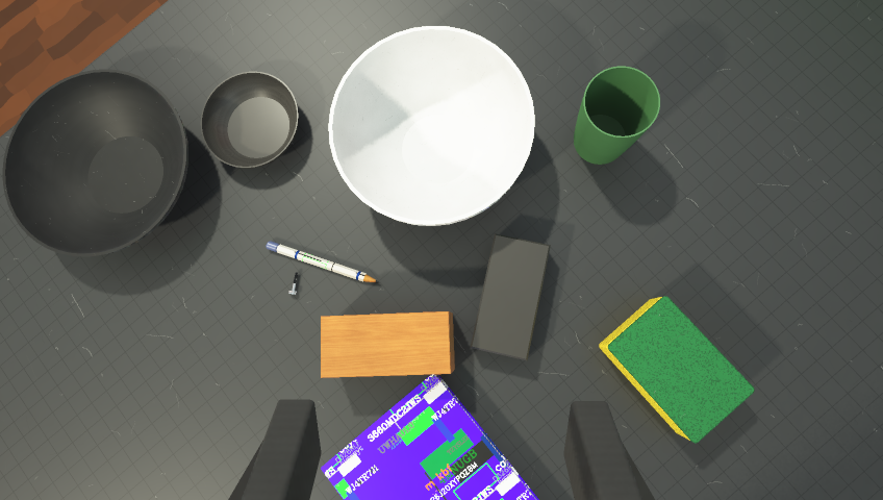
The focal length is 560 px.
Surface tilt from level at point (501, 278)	0°
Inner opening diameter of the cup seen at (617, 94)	5.3 centimetres
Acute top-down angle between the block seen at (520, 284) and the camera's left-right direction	77°
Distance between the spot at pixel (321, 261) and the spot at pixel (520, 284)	17.5 centimetres
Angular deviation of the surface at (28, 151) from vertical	37°
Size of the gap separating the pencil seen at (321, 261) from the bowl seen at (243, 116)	6.6 centimetres
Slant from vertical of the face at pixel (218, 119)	42°
